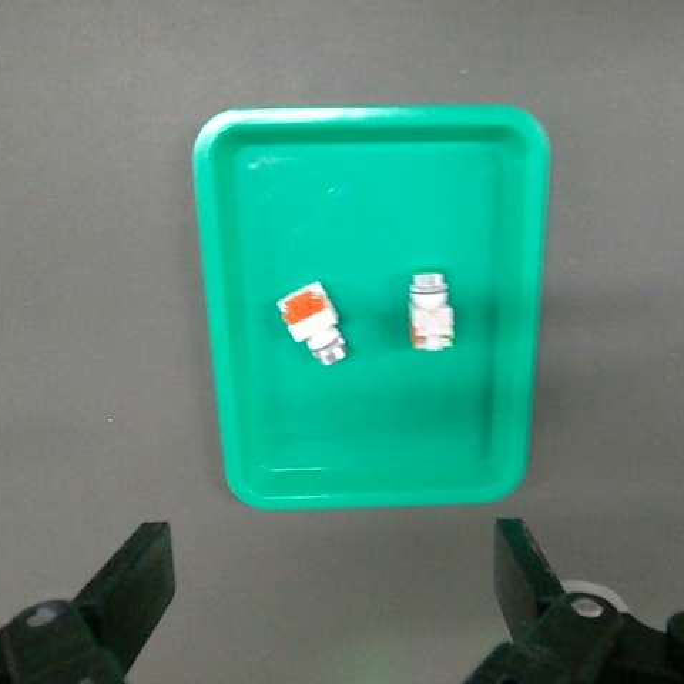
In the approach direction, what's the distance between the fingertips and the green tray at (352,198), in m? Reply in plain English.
The fingertips would come level with the green tray at (352,198) after a forward move of 0.293 metres.
